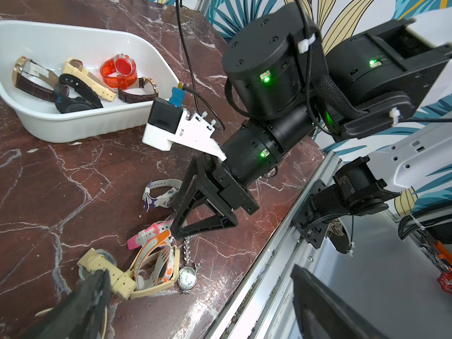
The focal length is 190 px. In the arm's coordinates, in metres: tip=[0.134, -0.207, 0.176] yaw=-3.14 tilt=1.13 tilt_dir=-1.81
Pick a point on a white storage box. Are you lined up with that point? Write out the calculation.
White storage box: pixel (7, 39)
Spot straight below the gripper: (136, 294)
Gap right in the image ~ -0.224 m
Gap up in the image ~ 0.262 m
Image right, in the arm's axes = (cos(yaw), sin(yaw)) = (cos(-3.14), sin(-3.14)) = (-1.000, -0.002)
Image up, in the arm's axes = (-sin(yaw), cos(yaw)) = (0.002, -1.000)
Move = gap right * image right + gap up * image up = -0.224 * (-1.000, -0.002) + 0.262 * (0.002, -1.000) = (0.225, -0.262) m
Target = tip + move = (0.134, -0.207) + (0.225, -0.262) = (0.359, -0.469) m
Length of the move = sqrt(0.225**2 + (-0.262)**2) = 0.345 m
Lined up (within 0.02 m)? 0.345 >= 0.02, so no
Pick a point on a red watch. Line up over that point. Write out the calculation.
Red watch: pixel (118, 69)
Spot straight below the gripper: (136, 294)
Gap right in the image ~ -0.096 m
Gap up in the image ~ 0.333 m
Image right, in the arm's axes = (cos(yaw), sin(yaw)) = (cos(-3.14), sin(-3.14)) = (-1.000, -0.002)
Image up, in the arm's axes = (-sin(yaw), cos(yaw)) = (0.002, -1.000)
Move = gap right * image right + gap up * image up = -0.096 * (-1.000, -0.002) + 0.333 * (0.002, -1.000) = (0.097, -0.333) m
Target = tip + move = (0.134, -0.207) + (0.097, -0.333) = (0.231, -0.540) m
Length of the move = sqrt(0.097**2 + (-0.333)**2) = 0.347 m
Lined up before the move (within 0.02 m)? 0.347 >= 0.02, so no
